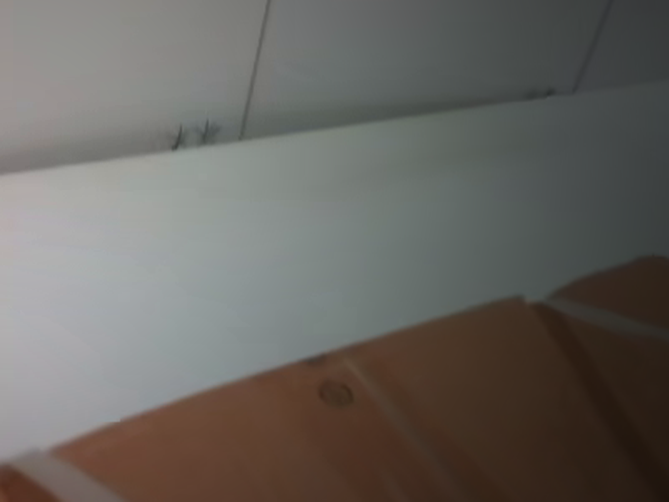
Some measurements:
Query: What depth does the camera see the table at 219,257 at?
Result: about 66.7 centimetres
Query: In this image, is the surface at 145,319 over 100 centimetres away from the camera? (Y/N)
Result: N
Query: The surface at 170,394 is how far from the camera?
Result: about 53.9 centimetres
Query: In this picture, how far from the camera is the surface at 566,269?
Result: about 73.7 centimetres
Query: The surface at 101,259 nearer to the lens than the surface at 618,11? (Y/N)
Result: Y
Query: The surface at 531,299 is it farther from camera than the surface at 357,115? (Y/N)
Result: N
